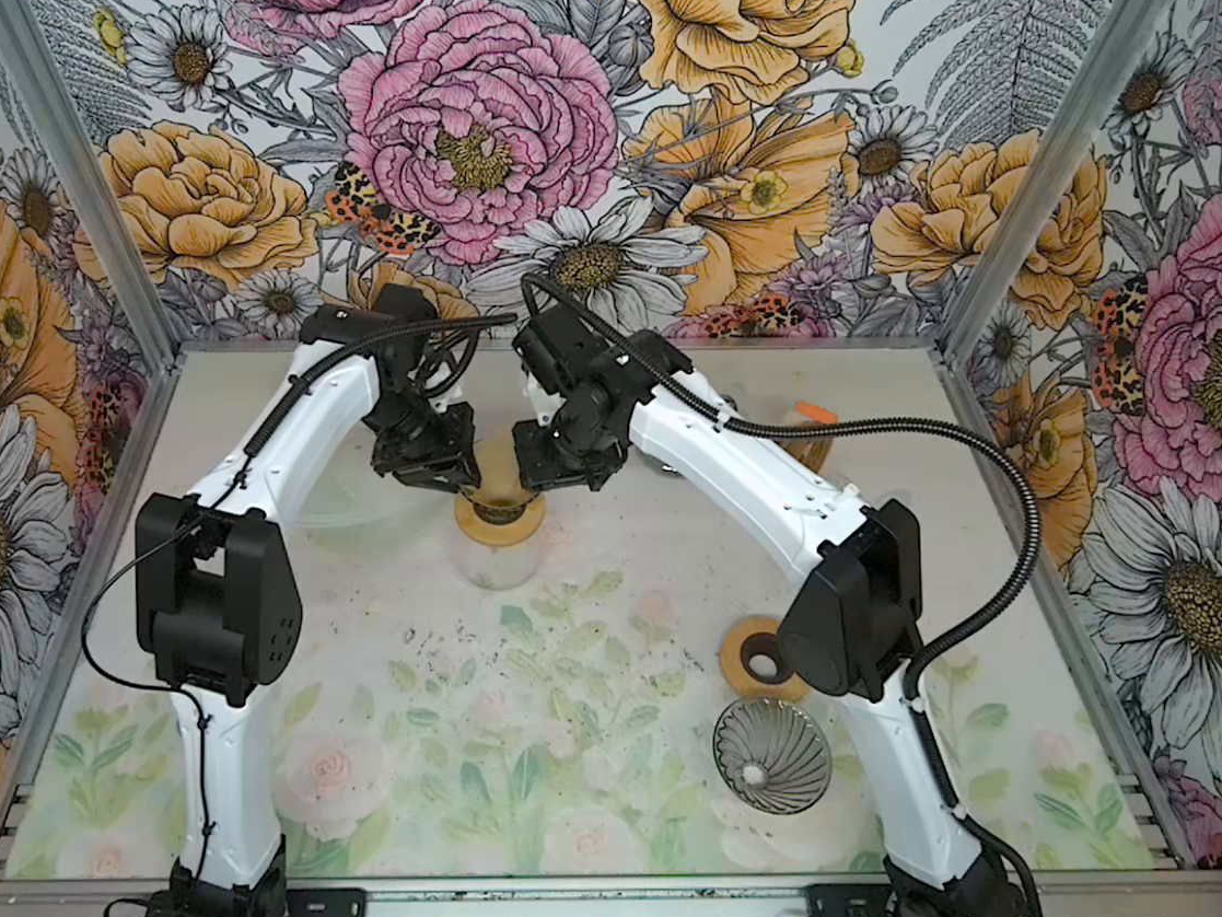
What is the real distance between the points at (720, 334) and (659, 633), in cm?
53.3
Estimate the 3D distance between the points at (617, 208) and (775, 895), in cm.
81.1
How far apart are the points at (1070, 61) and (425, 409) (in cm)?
84.8
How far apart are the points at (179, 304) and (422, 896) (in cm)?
87.8
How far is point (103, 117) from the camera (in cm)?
100.9
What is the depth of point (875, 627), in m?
0.583
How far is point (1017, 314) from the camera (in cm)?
115.0
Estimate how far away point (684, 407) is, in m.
0.629
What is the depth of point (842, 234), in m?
1.150
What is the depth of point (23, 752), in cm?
90.6
